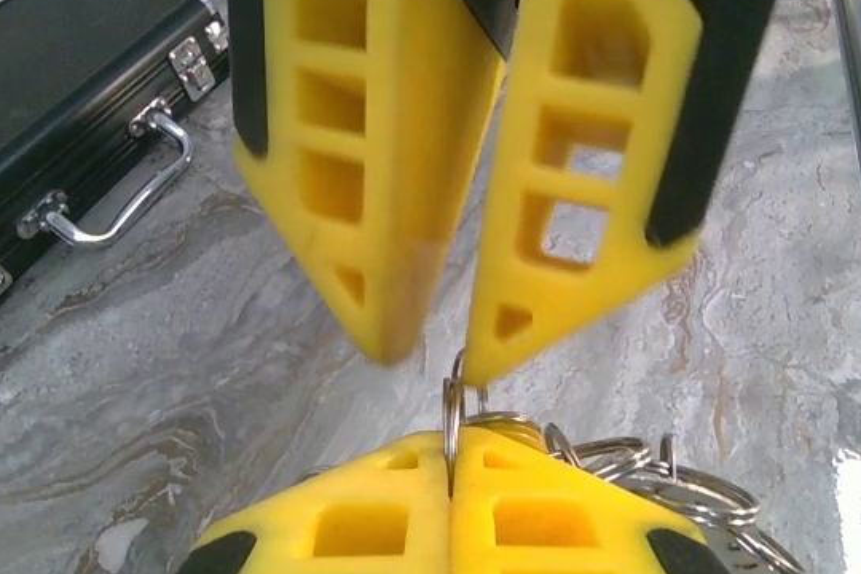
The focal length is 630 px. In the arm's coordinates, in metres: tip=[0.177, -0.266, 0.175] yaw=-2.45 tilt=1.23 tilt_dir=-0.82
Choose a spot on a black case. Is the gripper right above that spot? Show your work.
Black case: pixel (35, 88)
Going straight down, the gripper lands: below the picture
Gap right in the picture ≈ -0.280 m
Gap up in the picture ≈ 0.300 m
Picture right, in the arm's axes = (cos(yaw), sin(yaw)) = (cos(-2.45), sin(-2.45)) = (-0.770, -0.638)
Picture up, in the arm's axes = (-sin(yaw), cos(yaw)) = (0.638, -0.770)
Move = gap right × picture right + gap up × picture up = -0.280 × (-0.770, -0.638) + 0.300 × (0.638, -0.770) = (0.407, -0.052) m
Target = tip + move = (0.177, -0.266) + (0.407, -0.052) = (0.584, -0.318) m
Length of the move = √(0.407² + (-0.052)²) = 0.410 m
Lined up (within 0.02 m)? 0.410 ≥ 0.02, so no
